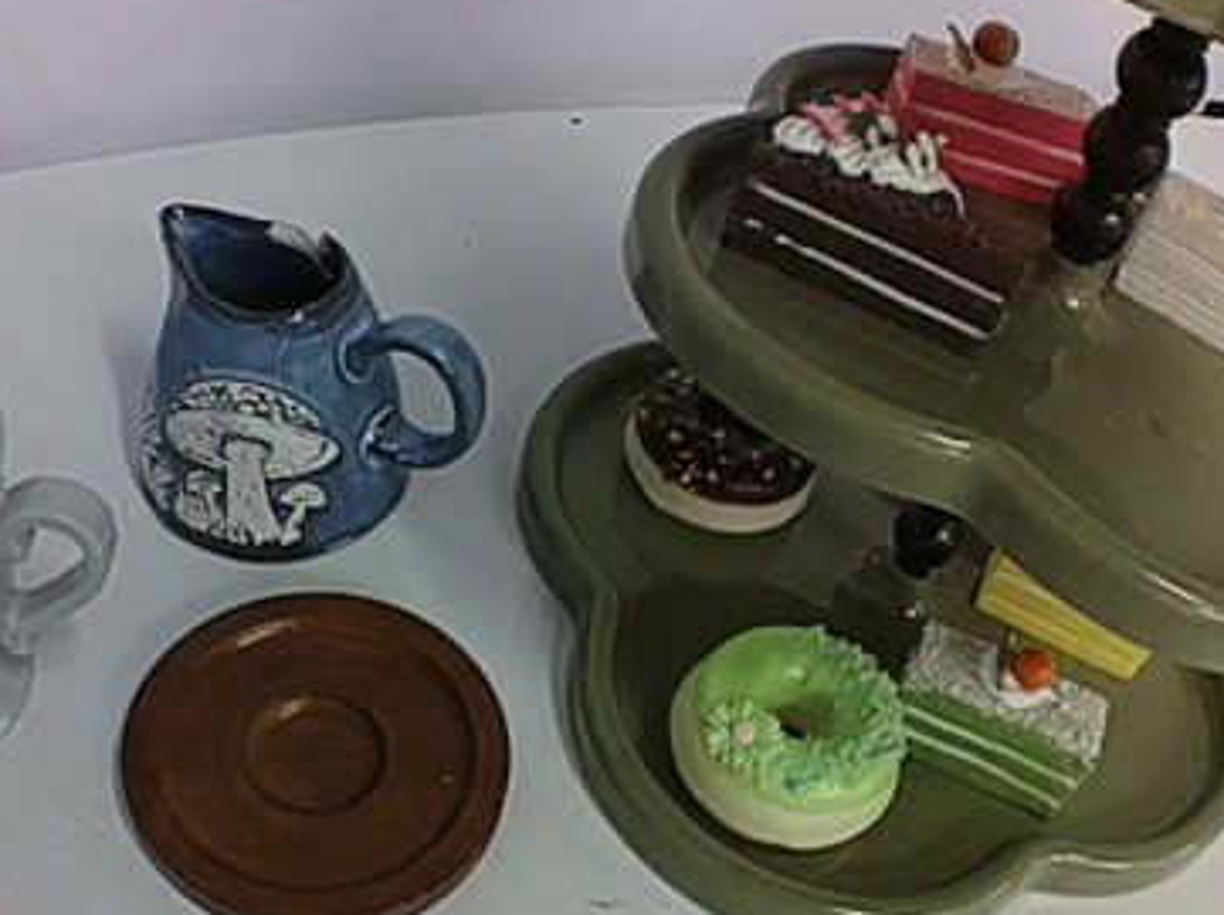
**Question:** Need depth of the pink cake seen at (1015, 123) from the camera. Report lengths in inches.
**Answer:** ~11.9 in

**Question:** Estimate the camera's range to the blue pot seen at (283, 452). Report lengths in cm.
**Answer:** ~34.7 cm

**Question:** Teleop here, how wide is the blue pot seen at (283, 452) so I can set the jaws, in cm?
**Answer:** ~10.6 cm

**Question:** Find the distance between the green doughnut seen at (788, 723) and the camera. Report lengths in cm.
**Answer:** ~31.9 cm

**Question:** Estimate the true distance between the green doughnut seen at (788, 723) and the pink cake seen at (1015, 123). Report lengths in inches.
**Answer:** ~7.5 in

